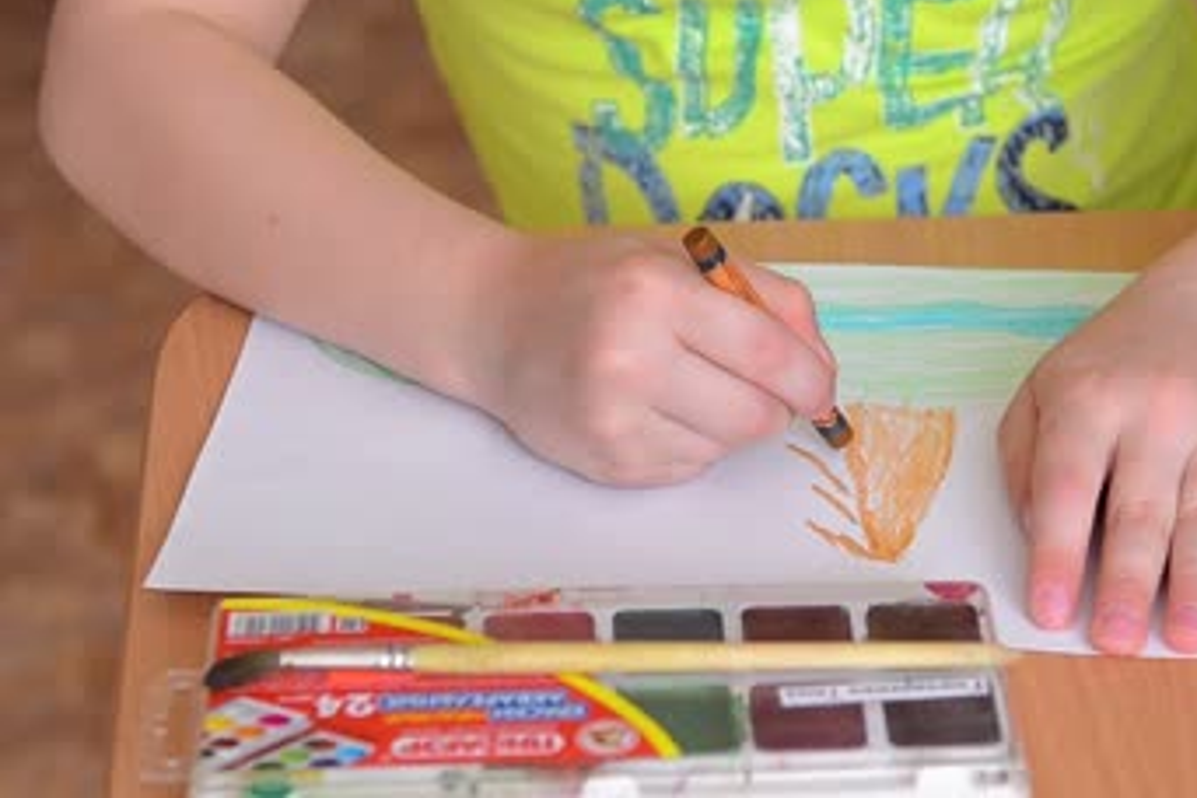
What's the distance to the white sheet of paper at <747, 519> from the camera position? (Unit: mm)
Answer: 1020 mm
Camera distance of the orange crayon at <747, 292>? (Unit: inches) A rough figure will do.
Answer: 41 in
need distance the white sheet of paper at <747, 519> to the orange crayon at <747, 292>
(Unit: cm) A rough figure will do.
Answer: 6 cm
